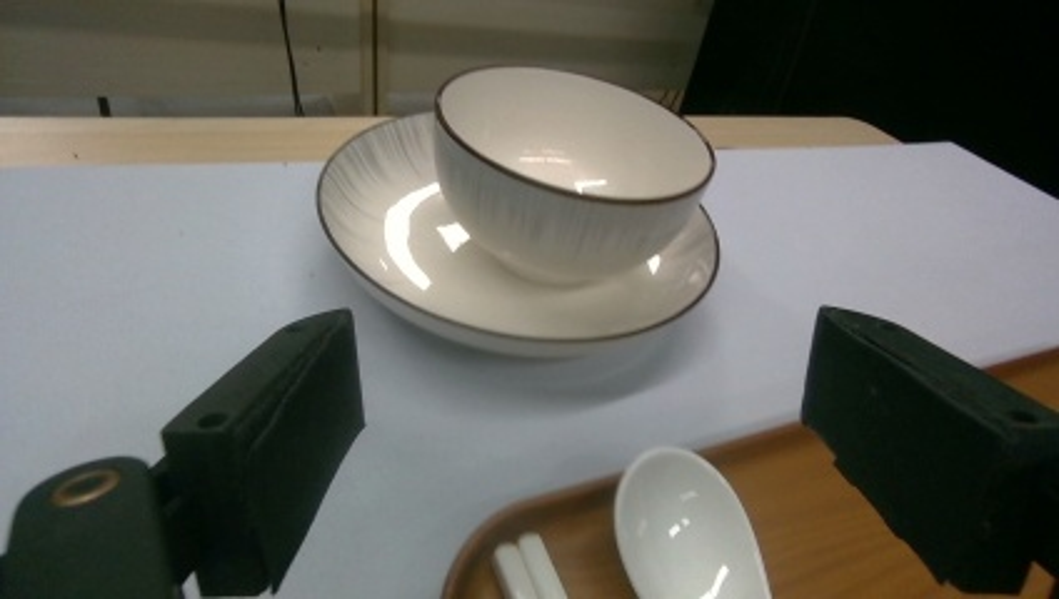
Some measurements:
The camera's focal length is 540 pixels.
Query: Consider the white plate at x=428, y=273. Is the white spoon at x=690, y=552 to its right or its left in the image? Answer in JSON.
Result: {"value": "right"}
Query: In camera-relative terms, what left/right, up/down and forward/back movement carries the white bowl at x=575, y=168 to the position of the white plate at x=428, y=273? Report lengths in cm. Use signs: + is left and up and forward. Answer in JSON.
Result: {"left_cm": 6.7, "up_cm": -5.3, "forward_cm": -2.6}
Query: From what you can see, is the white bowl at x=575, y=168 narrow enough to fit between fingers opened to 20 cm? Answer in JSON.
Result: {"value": true}
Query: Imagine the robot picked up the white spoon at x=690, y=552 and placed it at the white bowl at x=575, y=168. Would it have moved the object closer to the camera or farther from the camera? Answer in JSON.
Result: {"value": "farther"}
